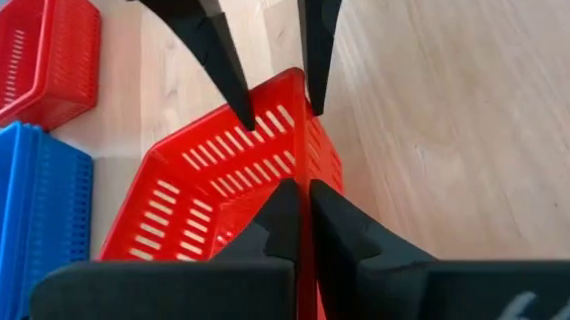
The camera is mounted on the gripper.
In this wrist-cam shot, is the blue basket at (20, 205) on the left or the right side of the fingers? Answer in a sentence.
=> In the photo, the blue basket at (20, 205) is found to the left of the gripper.
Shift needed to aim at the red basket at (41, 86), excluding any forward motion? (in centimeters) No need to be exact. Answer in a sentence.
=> Aiming the tool tip at the red basket at (41, 86) without moving forward requires 22 cm left and 0 cm up.
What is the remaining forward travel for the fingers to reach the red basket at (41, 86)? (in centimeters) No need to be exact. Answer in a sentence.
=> The forward distance from the fingertips along the gripper's pointing direction to the red basket at (41, 86) is 20 cm.
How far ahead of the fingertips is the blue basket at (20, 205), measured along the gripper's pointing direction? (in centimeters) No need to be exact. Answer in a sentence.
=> The remaining forward travel before the fingers are even with the blue basket at (20, 205) is 12 cm.
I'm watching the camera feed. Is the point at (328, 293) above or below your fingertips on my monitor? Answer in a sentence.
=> In the photo, the point at (328, 293) is below the fingertips.
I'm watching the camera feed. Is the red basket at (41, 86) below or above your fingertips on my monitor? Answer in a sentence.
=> In the image, the red basket at (41, 86) is above the fingertips.
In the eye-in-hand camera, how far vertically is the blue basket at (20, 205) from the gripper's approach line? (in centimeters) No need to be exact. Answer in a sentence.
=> Aligning the fingers with the blue basket at (20, 205), as seen in the wrist camera, takes a vertical move of 8 cm down.
